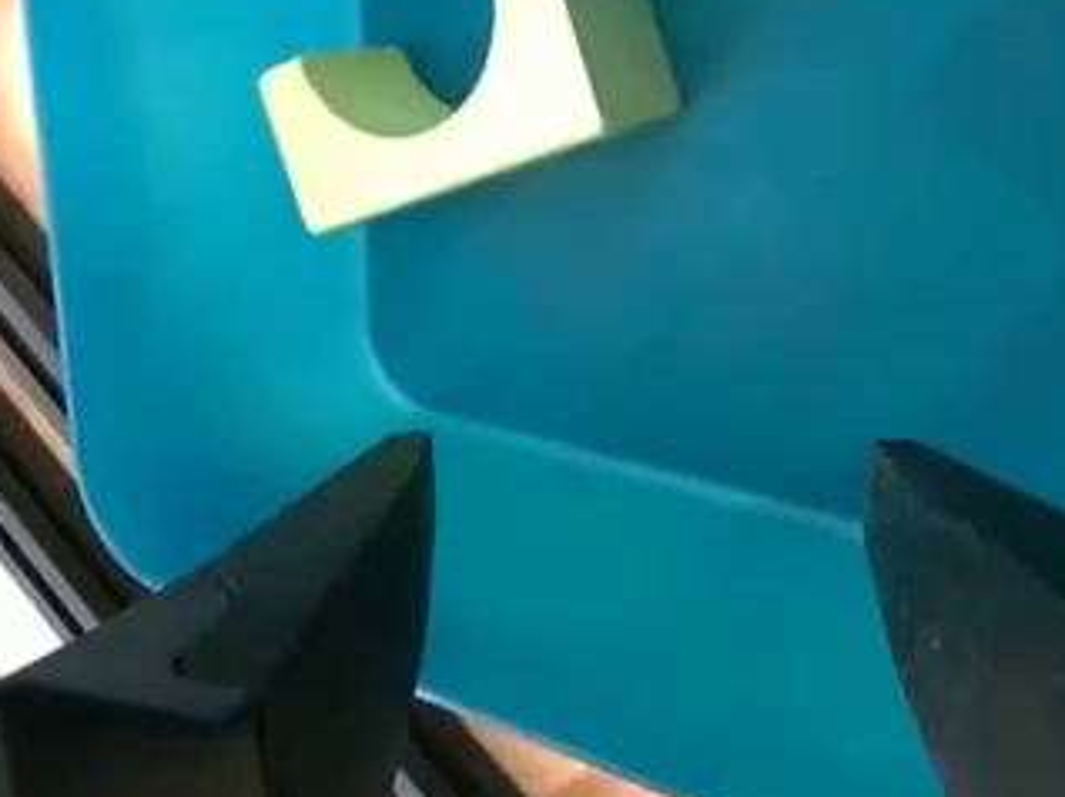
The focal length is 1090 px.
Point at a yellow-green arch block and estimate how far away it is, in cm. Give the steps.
Pixel: (376, 145)
Edge pixels: (275, 140), (652, 11)
Size in the image = sqrt((652 - 275)^2 + (140 - 11)^2) = 398 px
Actual size ≈ 6.5 cm
Distance = focal length * actual size / size in the image = 1090 * 6.5 / 398 = 17.8 cm
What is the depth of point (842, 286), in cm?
17.5
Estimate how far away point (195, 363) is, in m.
0.19
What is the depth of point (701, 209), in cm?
18.3
